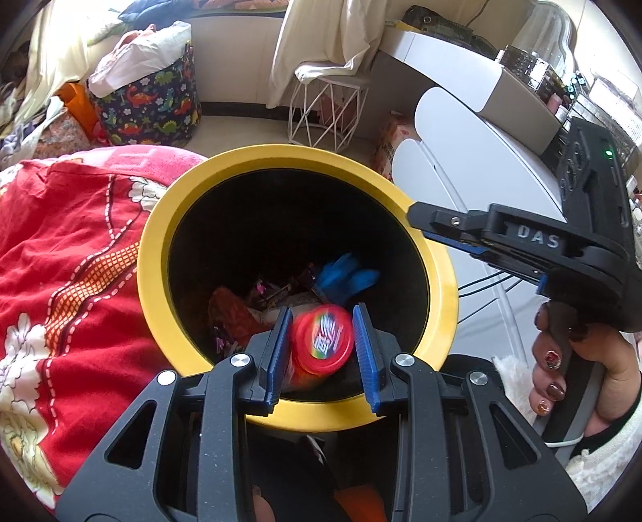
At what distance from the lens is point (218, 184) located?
21.9cm

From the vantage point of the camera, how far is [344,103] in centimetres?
103.7

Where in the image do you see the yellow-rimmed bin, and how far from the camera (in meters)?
(437, 281), 0.208 meters

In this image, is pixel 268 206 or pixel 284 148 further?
pixel 268 206

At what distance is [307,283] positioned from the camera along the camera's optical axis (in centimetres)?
37.8

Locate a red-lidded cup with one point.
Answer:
(323, 337)

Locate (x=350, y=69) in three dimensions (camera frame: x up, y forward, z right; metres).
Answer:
(0.785, 0.823, 0.124)

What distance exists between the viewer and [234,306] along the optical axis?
31.4cm

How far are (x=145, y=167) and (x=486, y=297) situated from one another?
0.59 metres

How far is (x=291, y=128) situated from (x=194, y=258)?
3.874 feet

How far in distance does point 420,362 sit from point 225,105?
1551 millimetres

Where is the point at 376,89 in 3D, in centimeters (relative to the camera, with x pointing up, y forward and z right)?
(89.0, 108.6, 30.2)

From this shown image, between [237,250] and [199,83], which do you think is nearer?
[237,250]

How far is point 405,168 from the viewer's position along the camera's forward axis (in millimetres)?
719

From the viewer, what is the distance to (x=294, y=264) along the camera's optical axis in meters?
0.38

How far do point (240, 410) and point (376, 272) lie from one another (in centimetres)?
24.7

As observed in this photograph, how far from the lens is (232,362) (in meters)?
0.07

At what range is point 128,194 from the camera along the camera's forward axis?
0.20 meters

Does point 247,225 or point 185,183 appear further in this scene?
point 247,225
